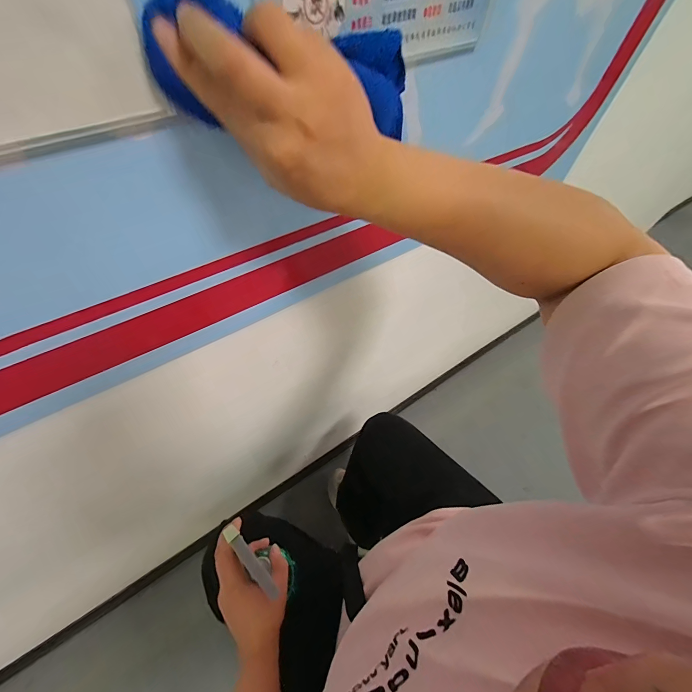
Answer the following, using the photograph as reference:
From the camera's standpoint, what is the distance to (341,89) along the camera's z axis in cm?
18.3

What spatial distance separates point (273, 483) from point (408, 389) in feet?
1.458

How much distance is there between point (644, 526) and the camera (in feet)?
0.538

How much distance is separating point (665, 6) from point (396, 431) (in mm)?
804

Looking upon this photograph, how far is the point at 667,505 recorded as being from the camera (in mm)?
160

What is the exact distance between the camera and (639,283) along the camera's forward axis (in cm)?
21.7

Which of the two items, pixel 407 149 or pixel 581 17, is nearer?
pixel 407 149

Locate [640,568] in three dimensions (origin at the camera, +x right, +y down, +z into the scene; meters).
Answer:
(0.149, 0.113, 0.162)

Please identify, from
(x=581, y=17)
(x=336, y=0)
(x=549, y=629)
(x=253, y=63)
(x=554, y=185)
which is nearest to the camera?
(x=253, y=63)

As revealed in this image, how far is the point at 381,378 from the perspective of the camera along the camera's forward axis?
885 millimetres

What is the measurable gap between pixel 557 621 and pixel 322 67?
1.075 feet

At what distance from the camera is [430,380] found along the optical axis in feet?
2.845

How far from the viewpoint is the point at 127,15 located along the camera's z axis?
0.160 metres

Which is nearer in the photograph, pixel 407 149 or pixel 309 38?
pixel 309 38

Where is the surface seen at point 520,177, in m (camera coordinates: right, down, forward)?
(0.134, -0.129, 0.245)

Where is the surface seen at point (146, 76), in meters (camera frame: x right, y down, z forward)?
(-0.112, -0.151, 0.179)

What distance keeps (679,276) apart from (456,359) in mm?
603

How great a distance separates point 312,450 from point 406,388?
1.090 ft

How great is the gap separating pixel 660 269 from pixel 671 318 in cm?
3.9

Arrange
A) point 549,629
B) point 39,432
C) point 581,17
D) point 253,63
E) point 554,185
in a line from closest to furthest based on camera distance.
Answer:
1. point 253,63
2. point 549,629
3. point 554,185
4. point 581,17
5. point 39,432

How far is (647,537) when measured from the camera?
16.2 cm

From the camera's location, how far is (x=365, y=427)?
0.840m
